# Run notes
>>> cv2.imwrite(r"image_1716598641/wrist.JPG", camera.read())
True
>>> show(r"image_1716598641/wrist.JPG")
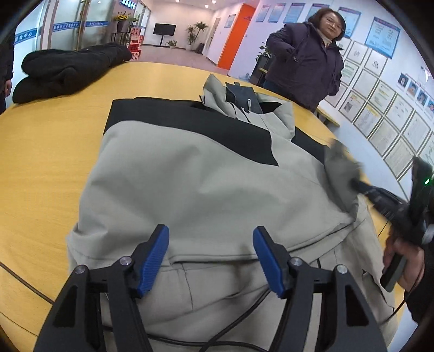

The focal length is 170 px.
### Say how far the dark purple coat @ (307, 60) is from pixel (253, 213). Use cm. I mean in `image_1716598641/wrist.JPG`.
100.7

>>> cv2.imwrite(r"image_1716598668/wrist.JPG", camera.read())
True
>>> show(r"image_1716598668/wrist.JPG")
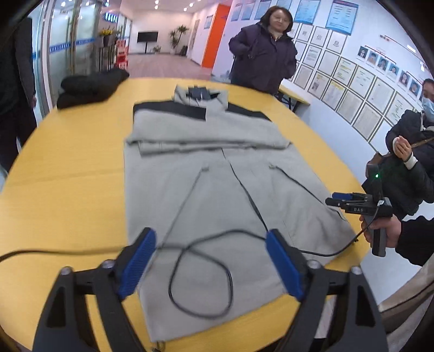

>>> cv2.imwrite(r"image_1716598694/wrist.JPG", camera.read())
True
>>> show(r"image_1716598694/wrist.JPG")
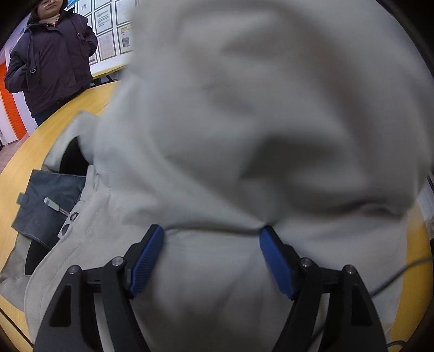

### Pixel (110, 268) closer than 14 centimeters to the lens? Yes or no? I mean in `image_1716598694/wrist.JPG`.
Yes

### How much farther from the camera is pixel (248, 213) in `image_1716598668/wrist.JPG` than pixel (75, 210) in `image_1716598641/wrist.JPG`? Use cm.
20.8

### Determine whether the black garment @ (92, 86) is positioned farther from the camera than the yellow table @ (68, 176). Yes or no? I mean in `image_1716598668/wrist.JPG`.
Yes

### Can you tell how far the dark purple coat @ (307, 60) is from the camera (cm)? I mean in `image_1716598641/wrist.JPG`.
63.3

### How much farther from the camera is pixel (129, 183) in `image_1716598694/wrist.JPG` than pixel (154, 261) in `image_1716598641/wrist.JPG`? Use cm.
4.1

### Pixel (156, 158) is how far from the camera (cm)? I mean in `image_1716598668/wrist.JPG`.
37.2

